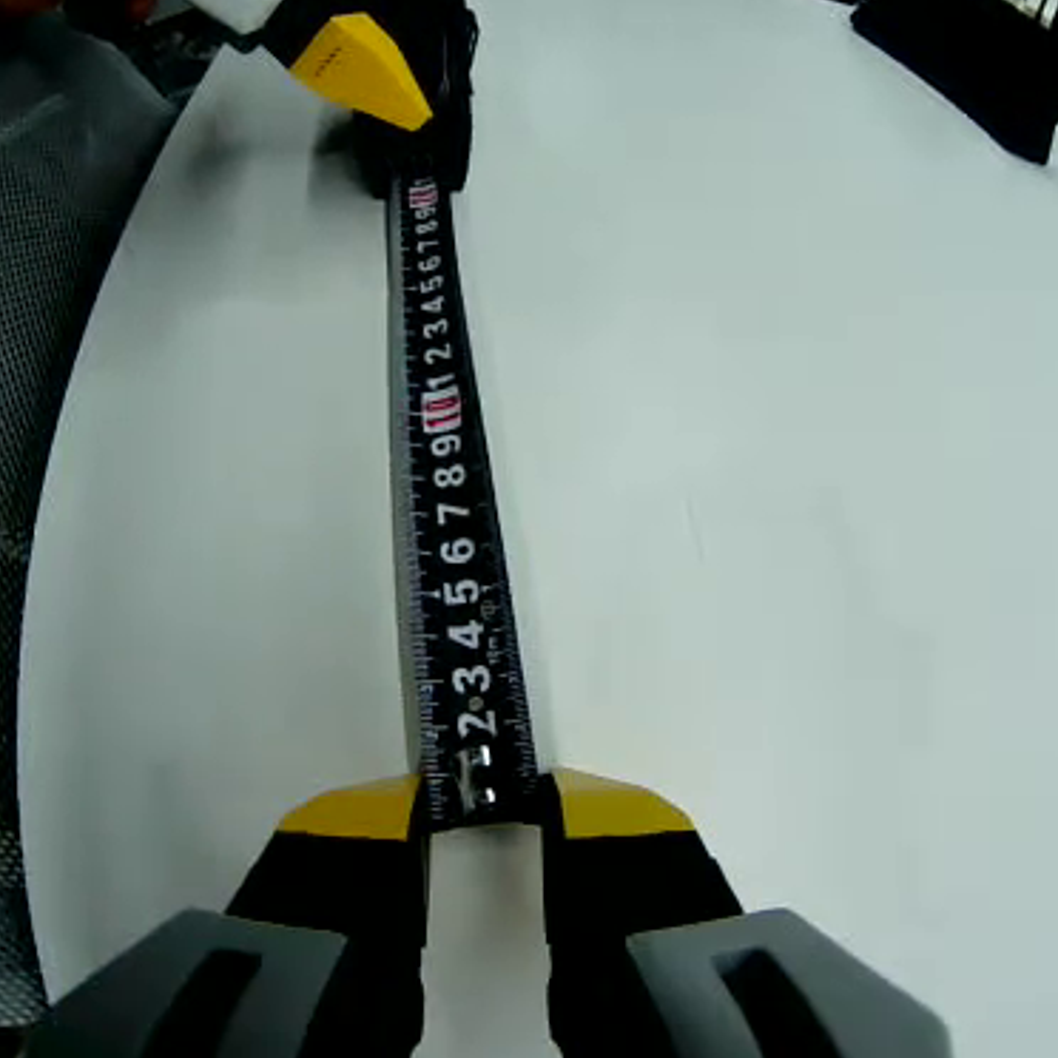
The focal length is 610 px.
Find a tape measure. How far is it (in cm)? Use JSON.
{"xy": [465, 678], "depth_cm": 12.6}
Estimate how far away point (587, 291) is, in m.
0.188
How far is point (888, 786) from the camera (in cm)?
11.4
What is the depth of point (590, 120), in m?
0.241
